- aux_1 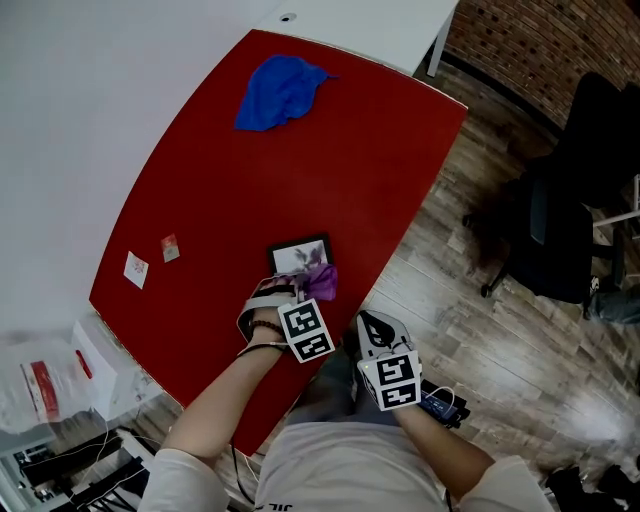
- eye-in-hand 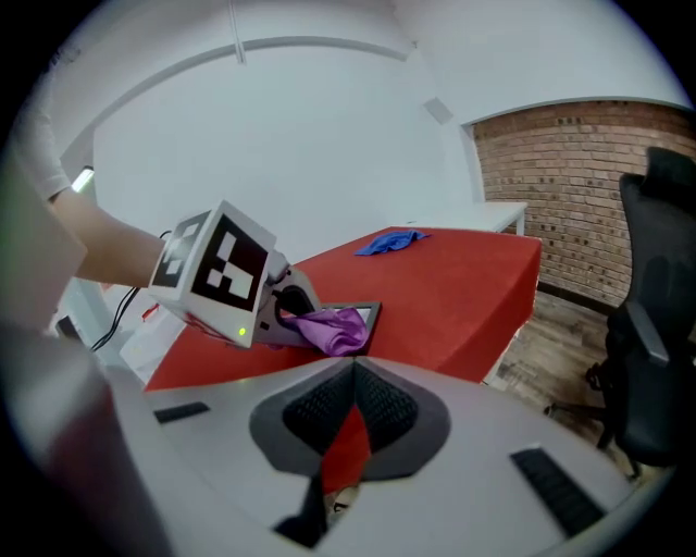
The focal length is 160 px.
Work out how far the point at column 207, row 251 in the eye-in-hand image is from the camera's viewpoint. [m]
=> About 0.075 m.
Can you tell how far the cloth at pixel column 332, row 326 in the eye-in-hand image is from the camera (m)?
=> About 0.187 m.
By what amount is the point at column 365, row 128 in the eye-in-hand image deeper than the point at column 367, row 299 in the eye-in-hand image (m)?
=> About 0.452 m.
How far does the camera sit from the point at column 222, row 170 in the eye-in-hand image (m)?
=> About 0.583 m.
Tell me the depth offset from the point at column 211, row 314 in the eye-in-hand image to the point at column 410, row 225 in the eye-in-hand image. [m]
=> About 0.834 m.
